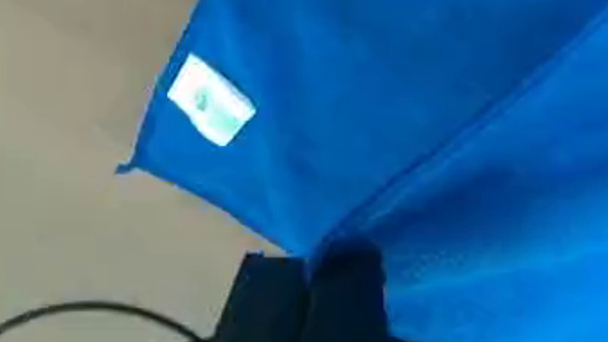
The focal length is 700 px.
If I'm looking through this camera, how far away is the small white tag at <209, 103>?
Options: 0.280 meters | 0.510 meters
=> 0.280 meters
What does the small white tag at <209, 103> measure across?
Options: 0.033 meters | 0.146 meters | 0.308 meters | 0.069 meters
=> 0.033 meters
